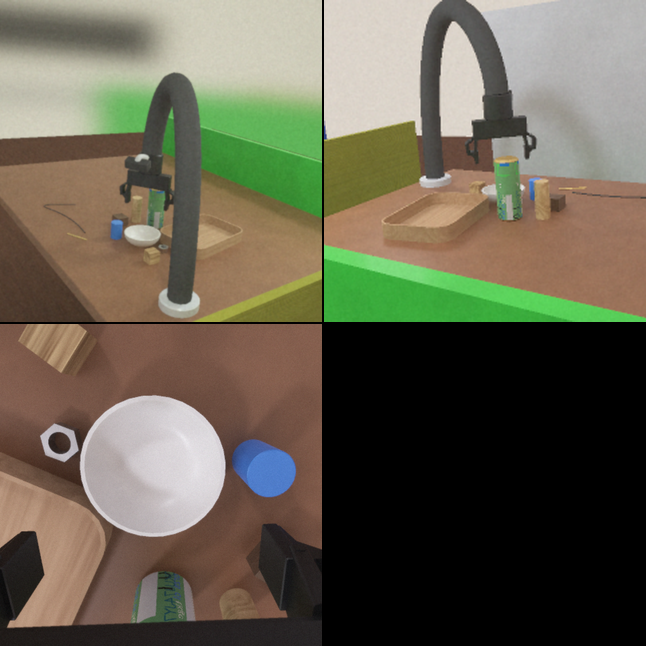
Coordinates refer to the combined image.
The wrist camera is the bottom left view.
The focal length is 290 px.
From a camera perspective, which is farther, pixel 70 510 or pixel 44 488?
pixel 70 510

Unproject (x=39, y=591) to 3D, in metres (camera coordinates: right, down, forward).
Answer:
(-0.113, 0.100, 0.274)

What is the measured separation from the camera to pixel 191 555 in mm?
264

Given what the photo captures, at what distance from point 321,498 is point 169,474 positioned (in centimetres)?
13.5

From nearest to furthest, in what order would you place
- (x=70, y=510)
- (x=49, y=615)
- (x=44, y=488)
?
(x=44, y=488) → (x=70, y=510) → (x=49, y=615)

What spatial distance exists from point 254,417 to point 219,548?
0.120 m

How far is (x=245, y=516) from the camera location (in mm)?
252

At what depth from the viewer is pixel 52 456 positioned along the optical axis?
22.6 centimetres

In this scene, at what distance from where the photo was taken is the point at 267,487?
0.635ft

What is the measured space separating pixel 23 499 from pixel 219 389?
0.184m

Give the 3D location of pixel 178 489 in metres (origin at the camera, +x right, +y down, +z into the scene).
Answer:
(0.015, 0.004, 0.240)

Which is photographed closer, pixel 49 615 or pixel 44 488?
pixel 44 488

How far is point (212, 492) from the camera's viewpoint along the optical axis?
21.8 cm

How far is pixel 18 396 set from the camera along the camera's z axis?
0.743 ft

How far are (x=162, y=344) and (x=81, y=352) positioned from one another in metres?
0.058

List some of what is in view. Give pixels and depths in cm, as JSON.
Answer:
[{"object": "cylinder", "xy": [263, 467], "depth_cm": 19.0}, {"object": "bowl", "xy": [152, 465], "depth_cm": 23.6}, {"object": "tray", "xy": [30, 510], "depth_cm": 25.0}, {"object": "block", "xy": [59, 345], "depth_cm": 18.7}, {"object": "nut", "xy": [52, 445], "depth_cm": 23.0}]

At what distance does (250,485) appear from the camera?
7.61 inches

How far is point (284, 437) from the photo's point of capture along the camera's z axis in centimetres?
23.1
